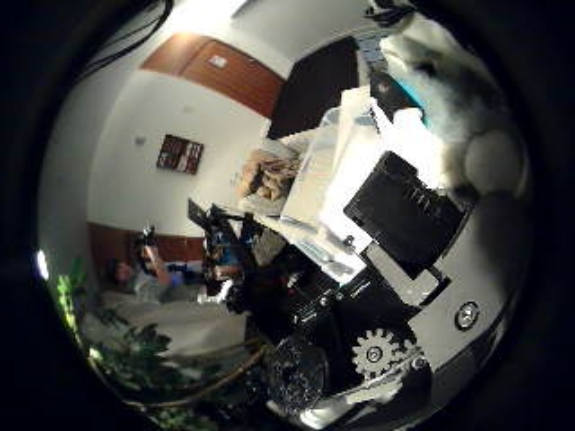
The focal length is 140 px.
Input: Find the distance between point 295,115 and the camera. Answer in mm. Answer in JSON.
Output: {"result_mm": 2002}
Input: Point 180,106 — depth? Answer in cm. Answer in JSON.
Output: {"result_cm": 146.3}
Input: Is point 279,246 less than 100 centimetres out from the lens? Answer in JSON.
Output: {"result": false}
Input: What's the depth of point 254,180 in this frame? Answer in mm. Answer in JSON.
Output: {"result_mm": 948}
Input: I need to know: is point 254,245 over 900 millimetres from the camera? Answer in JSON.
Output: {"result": true}
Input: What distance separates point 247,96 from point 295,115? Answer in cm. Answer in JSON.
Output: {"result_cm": 114.3}
